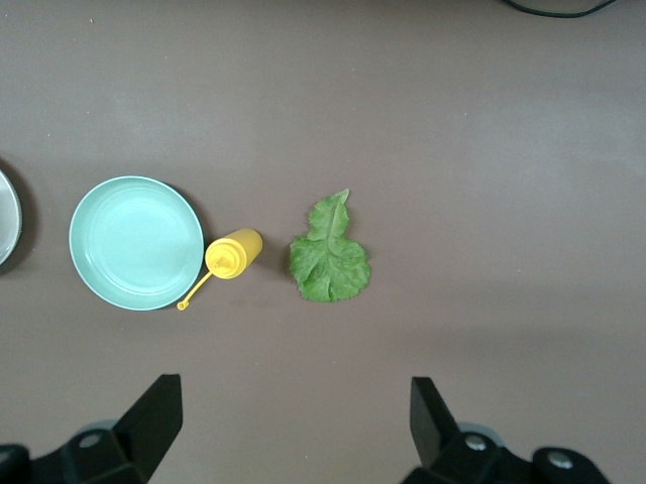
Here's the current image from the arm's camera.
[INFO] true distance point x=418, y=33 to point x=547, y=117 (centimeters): 22
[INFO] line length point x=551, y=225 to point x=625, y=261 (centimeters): 13
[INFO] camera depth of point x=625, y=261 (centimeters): 58
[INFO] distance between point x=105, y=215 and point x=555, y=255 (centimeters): 67
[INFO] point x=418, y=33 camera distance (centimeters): 54
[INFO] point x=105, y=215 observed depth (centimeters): 58
